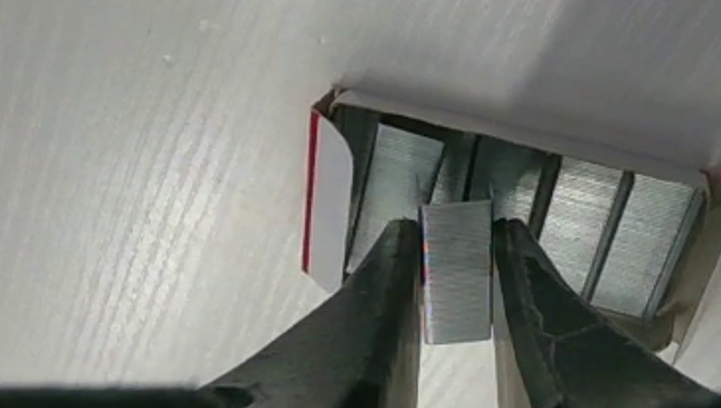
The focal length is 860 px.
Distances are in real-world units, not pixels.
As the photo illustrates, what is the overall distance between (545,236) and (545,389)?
8.2 centimetres

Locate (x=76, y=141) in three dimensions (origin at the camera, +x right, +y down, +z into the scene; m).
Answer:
(-0.057, -0.013, 0.181)

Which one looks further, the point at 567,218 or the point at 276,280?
the point at 276,280

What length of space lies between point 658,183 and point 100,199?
0.378 ft

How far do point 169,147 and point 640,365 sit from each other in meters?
0.117

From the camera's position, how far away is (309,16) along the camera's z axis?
149mm

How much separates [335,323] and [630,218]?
74mm

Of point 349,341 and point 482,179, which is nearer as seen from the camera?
point 349,341

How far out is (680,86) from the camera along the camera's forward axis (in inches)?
5.38

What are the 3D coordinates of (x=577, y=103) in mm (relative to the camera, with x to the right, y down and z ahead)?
(38, -17, 144)

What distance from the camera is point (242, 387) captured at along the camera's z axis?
0.262 feet

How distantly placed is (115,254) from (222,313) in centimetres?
2.7

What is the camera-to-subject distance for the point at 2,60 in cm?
17.4

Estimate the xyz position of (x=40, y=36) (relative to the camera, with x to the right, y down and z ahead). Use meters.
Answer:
(-0.060, -0.032, 0.168)

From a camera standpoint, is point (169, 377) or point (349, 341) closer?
point (349, 341)

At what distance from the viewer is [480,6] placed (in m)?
0.139

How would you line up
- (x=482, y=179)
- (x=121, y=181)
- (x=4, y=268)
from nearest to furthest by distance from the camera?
(x=482, y=179) < (x=121, y=181) < (x=4, y=268)

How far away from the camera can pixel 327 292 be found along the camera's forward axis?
0.171 meters

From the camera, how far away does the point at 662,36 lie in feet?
0.435

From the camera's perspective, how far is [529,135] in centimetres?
14.9

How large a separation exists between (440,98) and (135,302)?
95 millimetres

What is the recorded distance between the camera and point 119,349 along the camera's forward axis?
0.218 metres

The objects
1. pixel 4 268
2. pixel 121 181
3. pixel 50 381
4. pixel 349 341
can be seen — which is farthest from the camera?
pixel 50 381
